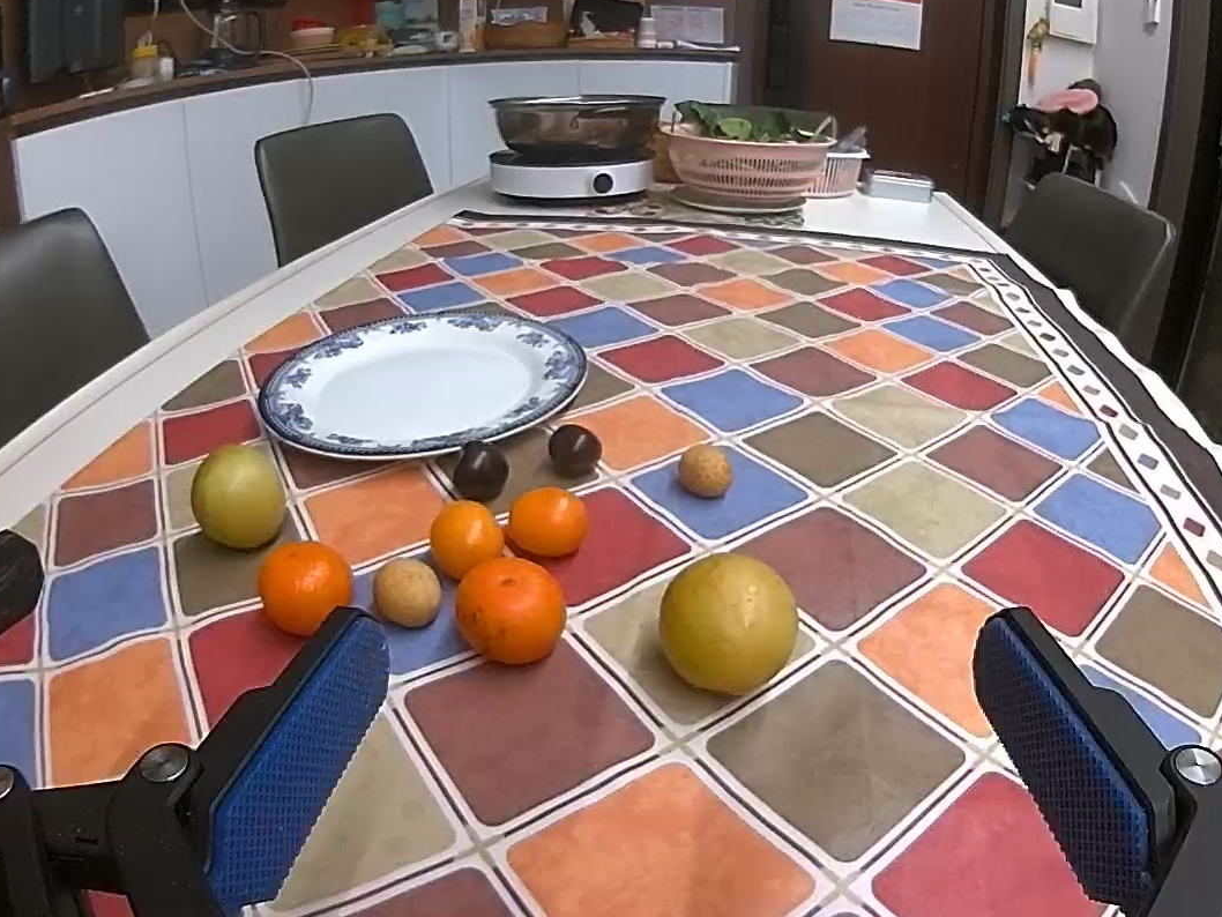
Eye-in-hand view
how far and which way, in camera directions (left/right, up/down, forward/back), is the yellow-green round fruit seen at 725,613 from the glazed blue-and-white porcelain plate seen at 424,384? Give it in centimeters. A rough figure will do. Positive means right and down and forward. -> (18, 8, -22)
Based on the image, is the yellow-green round fruit seen at 725,613 more than 1.9 cm across? True or false? -> True
